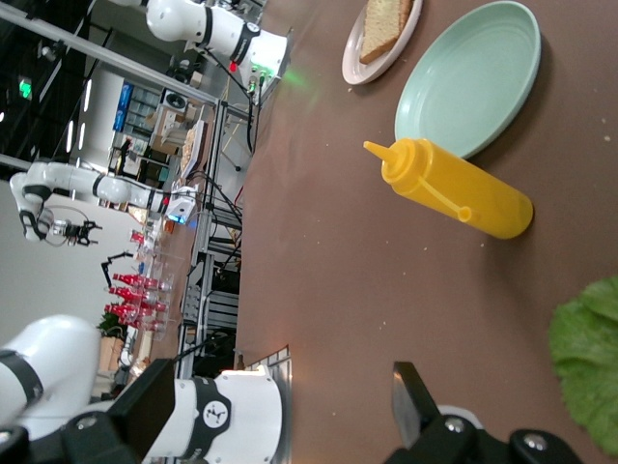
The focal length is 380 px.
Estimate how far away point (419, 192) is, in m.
0.292
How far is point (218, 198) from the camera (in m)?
1.820
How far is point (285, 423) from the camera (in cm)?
60.8
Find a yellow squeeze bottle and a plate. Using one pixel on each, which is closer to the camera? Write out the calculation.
Yellow squeeze bottle: at (421, 171), depth ≈ 28.2 cm
Plate: at (468, 86), depth ≈ 44.9 cm
Compare the depths: 28.2 < 44.9
Answer: yellow squeeze bottle
